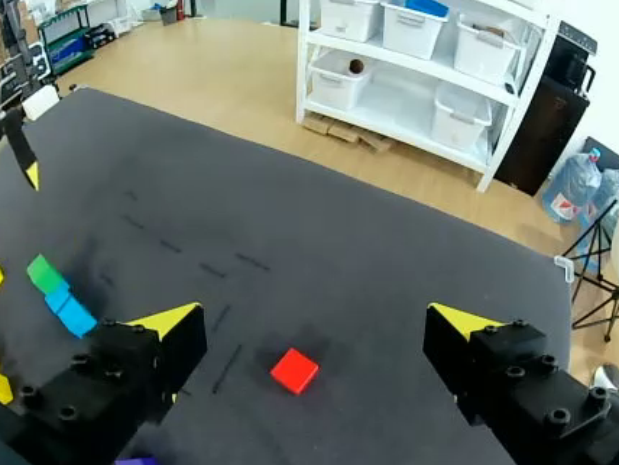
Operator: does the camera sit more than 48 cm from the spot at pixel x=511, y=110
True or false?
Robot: True.
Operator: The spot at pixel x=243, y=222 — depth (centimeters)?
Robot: About 37 cm.
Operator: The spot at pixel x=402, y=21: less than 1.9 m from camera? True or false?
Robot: True.
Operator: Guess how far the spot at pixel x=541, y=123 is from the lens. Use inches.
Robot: About 44 in.
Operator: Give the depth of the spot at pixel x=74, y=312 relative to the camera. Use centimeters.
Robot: About 25 cm.
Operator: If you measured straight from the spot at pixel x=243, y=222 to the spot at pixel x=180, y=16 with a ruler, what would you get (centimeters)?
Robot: About 405 cm.
